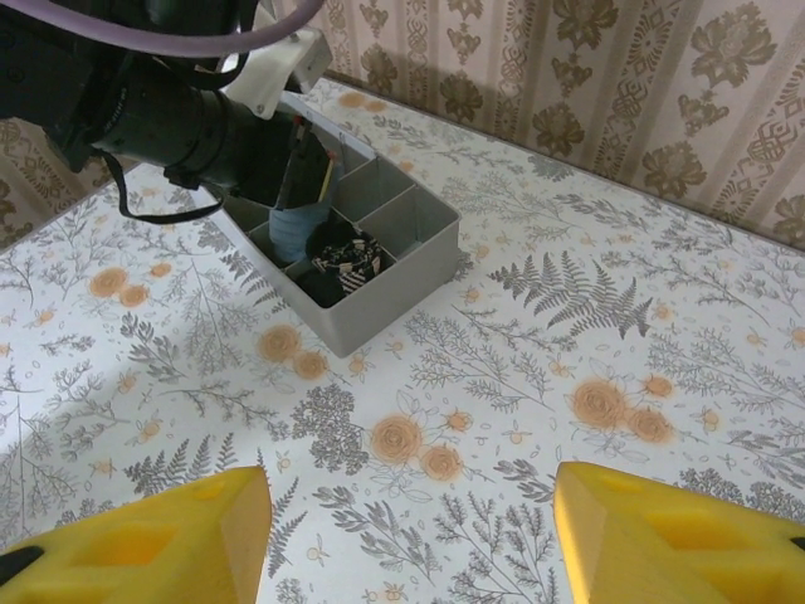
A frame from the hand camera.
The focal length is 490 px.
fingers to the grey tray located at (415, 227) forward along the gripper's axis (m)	0.40
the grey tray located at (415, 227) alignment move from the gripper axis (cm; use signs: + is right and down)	1, 7
